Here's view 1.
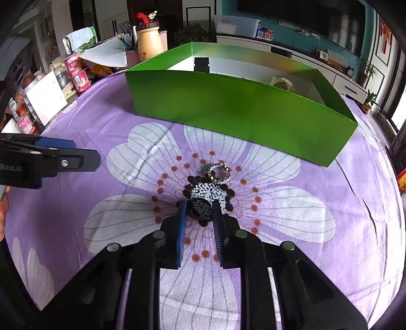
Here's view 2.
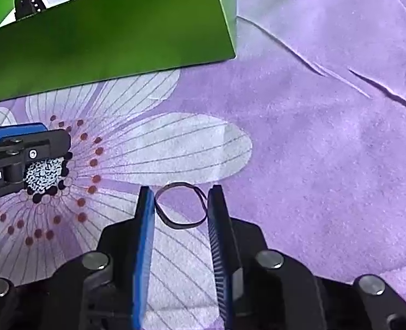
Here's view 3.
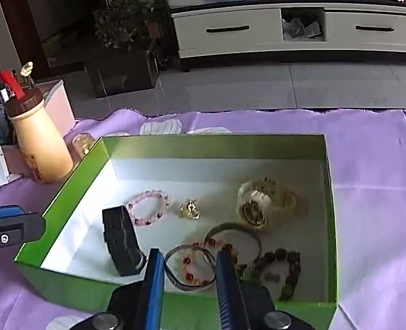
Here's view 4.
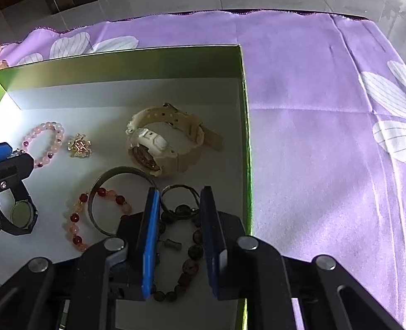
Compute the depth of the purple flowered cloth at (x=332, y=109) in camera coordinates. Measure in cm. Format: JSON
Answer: {"estimate_cm": 24}
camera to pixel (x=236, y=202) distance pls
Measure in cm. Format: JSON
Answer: {"estimate_cm": 20}
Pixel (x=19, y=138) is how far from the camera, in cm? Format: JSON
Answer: {"estimate_cm": 25}
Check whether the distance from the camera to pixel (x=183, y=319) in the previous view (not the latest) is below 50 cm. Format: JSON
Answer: {"estimate": true}
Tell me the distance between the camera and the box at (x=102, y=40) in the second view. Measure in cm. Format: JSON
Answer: {"estimate_cm": 22}
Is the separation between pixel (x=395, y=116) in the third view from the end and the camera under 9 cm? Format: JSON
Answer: {"estimate": false}
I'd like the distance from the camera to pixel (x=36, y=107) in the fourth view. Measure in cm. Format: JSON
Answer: {"estimate_cm": 26}
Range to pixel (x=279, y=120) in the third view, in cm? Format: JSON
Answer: {"estimate_cm": 52}
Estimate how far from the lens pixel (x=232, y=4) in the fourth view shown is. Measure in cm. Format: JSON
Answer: {"estimate_cm": 113}
